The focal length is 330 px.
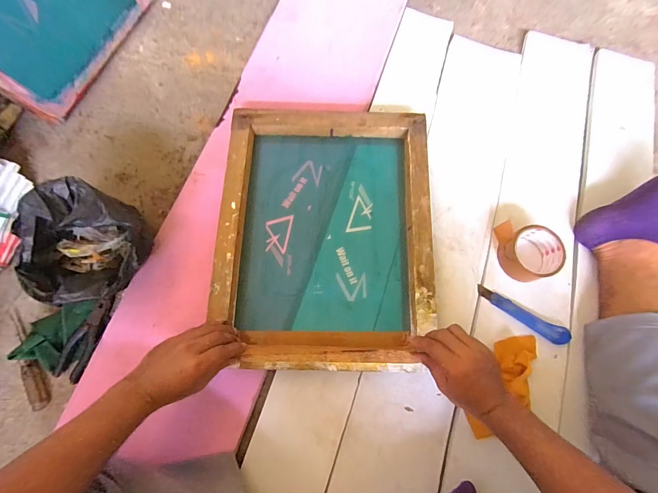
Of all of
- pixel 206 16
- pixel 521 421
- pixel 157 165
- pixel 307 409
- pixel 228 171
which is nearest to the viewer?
pixel 521 421

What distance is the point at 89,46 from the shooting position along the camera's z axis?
2.152 ft

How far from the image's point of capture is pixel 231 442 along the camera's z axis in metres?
0.513

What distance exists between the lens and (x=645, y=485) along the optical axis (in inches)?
16.57

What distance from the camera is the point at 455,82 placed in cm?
69.8

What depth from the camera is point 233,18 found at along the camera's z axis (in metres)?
0.746

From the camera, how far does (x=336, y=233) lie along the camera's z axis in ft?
1.994

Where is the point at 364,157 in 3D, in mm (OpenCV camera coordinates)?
(69, -171, 641)

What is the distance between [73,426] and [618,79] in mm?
1072

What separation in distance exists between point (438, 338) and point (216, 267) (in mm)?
365

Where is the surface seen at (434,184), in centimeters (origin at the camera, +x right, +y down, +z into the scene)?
(20.3, -11.9, 63.7)

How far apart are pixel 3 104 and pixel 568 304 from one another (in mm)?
1092

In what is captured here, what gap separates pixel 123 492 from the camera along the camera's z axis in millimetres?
393

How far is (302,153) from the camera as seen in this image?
2.130 feet

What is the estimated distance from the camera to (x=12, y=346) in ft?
1.810

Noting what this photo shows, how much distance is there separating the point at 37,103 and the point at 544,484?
3.211ft

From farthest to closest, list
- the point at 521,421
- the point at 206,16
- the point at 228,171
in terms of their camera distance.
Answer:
the point at 206,16
the point at 228,171
the point at 521,421

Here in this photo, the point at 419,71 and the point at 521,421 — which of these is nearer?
the point at 521,421

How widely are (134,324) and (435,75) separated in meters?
0.751

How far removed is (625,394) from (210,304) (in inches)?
24.27

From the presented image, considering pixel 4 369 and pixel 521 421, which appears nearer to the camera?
pixel 521 421

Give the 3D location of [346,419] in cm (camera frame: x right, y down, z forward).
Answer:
(2.7, 27.4, 52.4)

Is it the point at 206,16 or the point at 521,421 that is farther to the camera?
the point at 206,16
